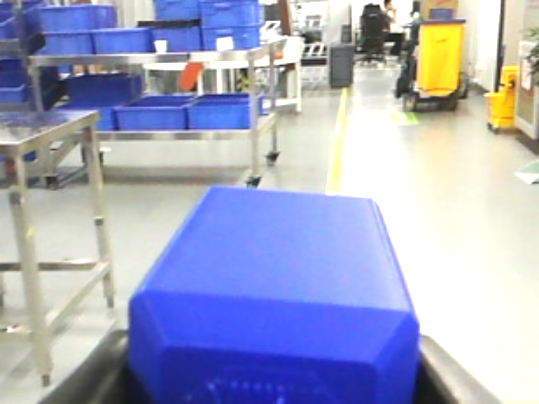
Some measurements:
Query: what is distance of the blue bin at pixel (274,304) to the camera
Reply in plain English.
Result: Along the camera's viewing axis, the blue bin at pixel (274,304) is 96 mm out.
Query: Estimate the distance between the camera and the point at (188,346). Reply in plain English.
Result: Along the camera's viewing axis, the point at (188,346) is 91 mm out.
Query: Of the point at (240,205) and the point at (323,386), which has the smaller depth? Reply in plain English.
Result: Depth-wise, of the point at (240,205) and the point at (323,386), the nearer is the point at (323,386).
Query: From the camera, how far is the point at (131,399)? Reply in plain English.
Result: Judging by eye, the point at (131,399) is 97 mm from the camera.
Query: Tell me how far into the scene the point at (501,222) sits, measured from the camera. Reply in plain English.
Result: The point at (501,222) lies at roughly 3392 mm from the camera.
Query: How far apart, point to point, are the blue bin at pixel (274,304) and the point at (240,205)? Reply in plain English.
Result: The blue bin at pixel (274,304) and the point at (240,205) sit about 54 mm from each other.
